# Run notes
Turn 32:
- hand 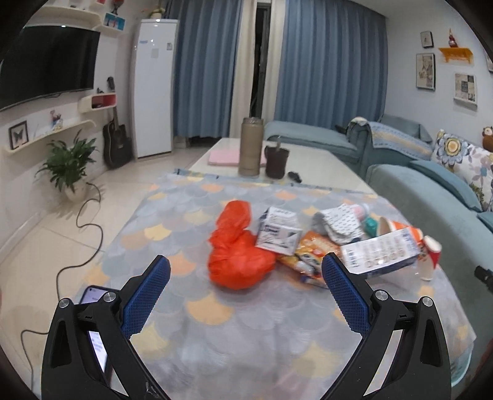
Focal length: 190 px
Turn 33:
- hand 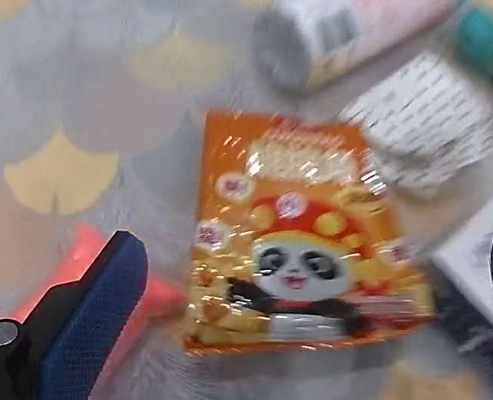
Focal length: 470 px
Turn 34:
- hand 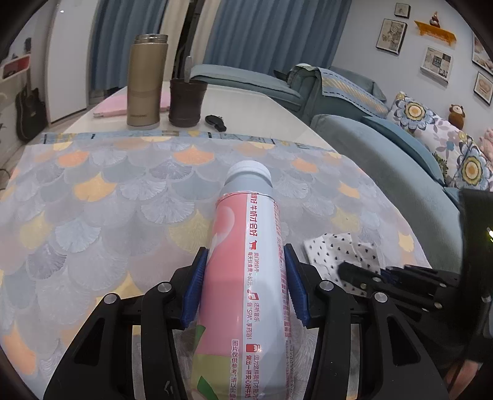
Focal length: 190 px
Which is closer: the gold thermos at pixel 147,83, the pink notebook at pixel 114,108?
gold thermos
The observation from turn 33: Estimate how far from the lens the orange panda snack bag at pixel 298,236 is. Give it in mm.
179
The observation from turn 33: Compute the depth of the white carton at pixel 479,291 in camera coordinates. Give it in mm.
160
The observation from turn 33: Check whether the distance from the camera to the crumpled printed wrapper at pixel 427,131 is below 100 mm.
No
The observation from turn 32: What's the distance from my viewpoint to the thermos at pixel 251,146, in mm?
550
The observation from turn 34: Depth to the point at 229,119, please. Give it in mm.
425
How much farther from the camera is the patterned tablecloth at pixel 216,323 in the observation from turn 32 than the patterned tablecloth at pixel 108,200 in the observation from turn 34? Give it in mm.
26
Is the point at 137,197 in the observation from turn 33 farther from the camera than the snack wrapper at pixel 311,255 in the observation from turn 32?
No
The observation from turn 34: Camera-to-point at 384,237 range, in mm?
234
